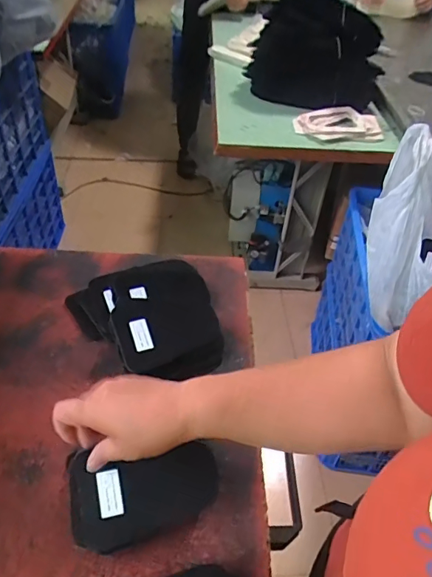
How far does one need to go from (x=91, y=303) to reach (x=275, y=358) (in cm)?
140.7

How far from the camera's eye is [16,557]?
1.451 feet

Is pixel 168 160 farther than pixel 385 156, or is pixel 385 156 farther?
pixel 168 160

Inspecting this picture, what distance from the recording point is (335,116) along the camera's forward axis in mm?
1253

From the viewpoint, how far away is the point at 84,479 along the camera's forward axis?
0.446m

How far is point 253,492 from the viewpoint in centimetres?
49.6

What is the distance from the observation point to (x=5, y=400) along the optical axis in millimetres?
559

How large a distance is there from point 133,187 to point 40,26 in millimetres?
1090

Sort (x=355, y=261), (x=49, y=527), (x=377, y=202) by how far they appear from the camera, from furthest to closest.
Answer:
(x=355, y=261)
(x=377, y=202)
(x=49, y=527)

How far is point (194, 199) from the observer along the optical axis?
2161 mm

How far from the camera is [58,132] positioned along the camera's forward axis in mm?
2305

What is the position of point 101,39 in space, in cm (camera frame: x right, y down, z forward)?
(-57.2, -124.2, 234.1)

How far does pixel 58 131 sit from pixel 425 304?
2.298m

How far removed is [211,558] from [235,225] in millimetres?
1420

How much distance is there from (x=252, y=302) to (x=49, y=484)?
1.448 metres

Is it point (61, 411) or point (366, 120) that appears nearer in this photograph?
point (61, 411)

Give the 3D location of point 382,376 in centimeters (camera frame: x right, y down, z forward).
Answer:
(13.7, 7.2, 38.5)

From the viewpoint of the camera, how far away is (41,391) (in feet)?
1.864

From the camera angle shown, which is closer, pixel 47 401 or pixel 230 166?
pixel 47 401

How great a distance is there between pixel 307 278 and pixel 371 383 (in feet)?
4.965

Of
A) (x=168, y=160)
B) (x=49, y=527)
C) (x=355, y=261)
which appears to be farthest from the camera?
(x=168, y=160)

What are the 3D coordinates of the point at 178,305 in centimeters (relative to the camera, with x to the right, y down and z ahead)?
(-5.0, 2.3, 62.7)

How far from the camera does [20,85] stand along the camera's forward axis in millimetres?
1439
